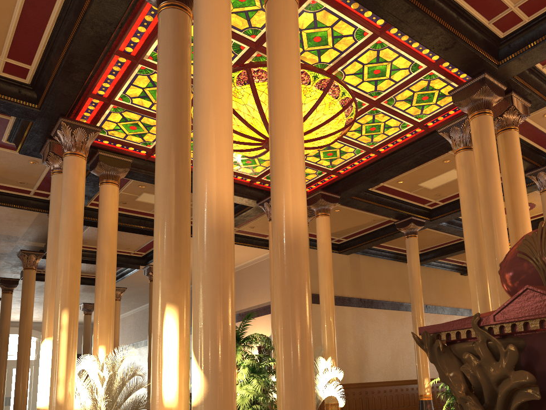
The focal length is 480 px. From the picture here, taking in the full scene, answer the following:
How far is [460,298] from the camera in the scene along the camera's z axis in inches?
814

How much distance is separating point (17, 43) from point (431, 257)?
49.4 feet

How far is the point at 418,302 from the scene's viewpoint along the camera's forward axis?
1287 cm

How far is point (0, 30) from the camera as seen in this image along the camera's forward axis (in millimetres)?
7234

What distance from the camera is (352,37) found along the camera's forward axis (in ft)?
24.1

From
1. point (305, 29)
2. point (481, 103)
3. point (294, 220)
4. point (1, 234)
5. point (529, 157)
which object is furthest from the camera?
point (1, 234)

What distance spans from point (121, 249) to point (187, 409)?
43.1ft

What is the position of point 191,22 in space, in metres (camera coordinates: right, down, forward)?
(-0.89, -1.93, 5.77)

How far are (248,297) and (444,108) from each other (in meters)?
11.7

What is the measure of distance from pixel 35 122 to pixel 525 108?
8231 mm

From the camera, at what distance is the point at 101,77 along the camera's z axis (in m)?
8.11

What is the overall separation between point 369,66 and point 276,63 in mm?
3203

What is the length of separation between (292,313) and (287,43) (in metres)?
2.77

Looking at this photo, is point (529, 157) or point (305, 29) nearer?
point (305, 29)

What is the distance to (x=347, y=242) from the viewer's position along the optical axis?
54.7 feet

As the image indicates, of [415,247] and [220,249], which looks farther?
[415,247]

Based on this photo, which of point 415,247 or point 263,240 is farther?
point 263,240

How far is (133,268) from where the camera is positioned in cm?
1796

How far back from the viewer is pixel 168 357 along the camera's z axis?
430cm

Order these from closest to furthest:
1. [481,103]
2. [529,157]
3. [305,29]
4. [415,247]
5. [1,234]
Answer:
[305,29] < [481,103] < [529,157] < [415,247] < [1,234]

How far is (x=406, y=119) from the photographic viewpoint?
931cm

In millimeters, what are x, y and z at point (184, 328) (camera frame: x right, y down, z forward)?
(-817, 1151, 4454)

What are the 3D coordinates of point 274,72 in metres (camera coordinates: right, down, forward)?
(0.01, -1.30, 5.17)
